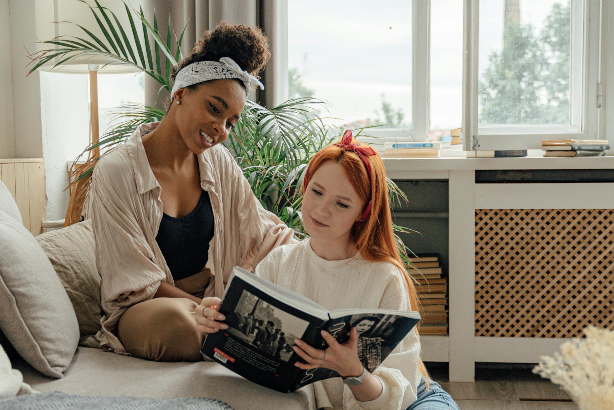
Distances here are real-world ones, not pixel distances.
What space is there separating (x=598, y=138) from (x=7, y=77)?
7.73 feet

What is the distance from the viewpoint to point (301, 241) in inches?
71.2

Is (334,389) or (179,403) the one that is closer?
(179,403)

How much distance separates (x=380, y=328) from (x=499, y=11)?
2061 mm

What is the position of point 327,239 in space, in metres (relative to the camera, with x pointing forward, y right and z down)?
(1.64, 0.05, 0.08)

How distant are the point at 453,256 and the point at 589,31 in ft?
3.44

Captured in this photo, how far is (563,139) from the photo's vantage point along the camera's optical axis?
307 centimetres

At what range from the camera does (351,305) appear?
1.63 m

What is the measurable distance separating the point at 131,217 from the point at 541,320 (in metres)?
1.83

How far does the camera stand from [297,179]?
2568 mm

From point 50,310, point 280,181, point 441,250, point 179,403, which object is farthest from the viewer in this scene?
point 441,250

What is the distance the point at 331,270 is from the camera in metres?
1.66

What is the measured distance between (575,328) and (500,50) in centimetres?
114

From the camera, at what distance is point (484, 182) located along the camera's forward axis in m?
2.98

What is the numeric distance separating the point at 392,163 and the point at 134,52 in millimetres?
1102

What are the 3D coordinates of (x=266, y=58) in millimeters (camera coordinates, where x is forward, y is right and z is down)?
(2034, -110, -393)

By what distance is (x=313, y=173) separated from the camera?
165 centimetres

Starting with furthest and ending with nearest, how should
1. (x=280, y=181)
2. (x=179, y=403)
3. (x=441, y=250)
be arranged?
(x=441, y=250) → (x=280, y=181) → (x=179, y=403)

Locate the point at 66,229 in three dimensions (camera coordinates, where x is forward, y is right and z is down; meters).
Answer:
(2.00, -0.65, 0.07)

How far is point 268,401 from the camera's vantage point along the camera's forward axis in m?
1.42

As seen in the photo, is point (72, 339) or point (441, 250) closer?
point (72, 339)

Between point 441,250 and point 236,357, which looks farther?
point 441,250

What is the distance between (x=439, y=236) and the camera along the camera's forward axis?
320 centimetres
